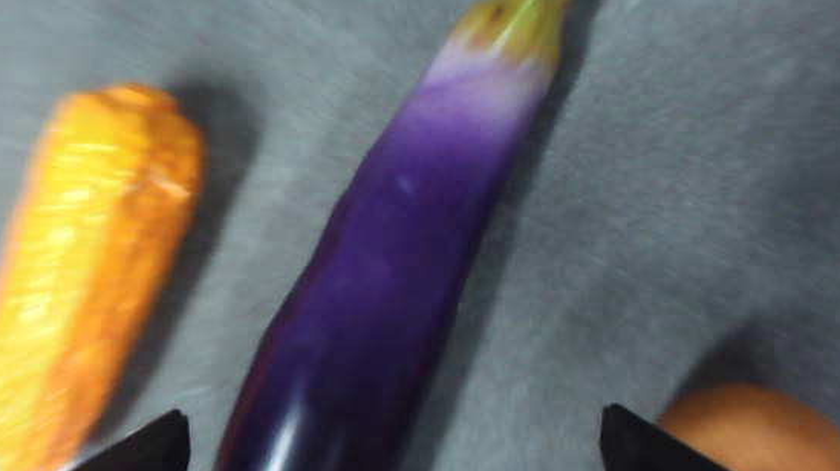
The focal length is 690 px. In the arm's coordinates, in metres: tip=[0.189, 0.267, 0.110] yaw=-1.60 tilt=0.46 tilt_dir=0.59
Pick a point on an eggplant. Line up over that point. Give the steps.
Eggplant: pixel (349, 349)
Going straight down, the gripper lands at: (480, 360)
Error right in the image ≈ -0.025 m
Error up in the image ≈ 0.007 m
Image right, in the arm's axes = (cos(yaw), sin(yaw)) = (cos(-1.60), sin(-1.60)) = (-0.029, -1.000)
Image up, in the arm's axes = (-sin(yaw), cos(yaw)) = (1.000, -0.029)
Move = error right * image right + error up * image up = -0.025 * (-0.029, -1.000) + 0.007 * (1.000, -0.029) = (0.008, 0.025) m
Goal = tip + move = (0.189, 0.267) + (0.008, 0.025) = (0.197, 0.292) m
Length of the move = sqrt(0.008^2 + 0.025^2) = 0.026 m
Lined up to begin with (within 0.02 m)? 0.026 >= 0.02, so no
